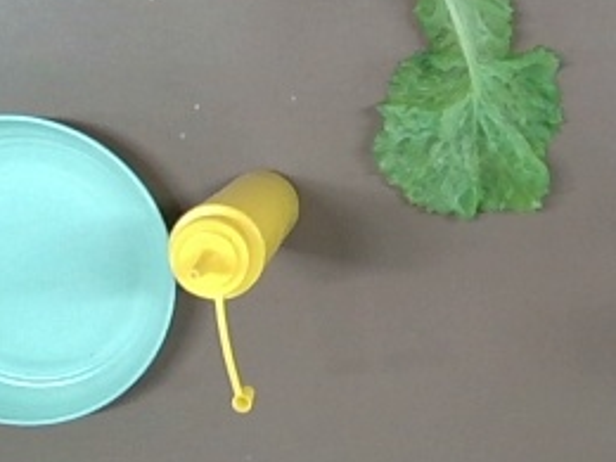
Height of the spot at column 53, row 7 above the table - 0.000 metres
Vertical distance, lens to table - 0.574 metres
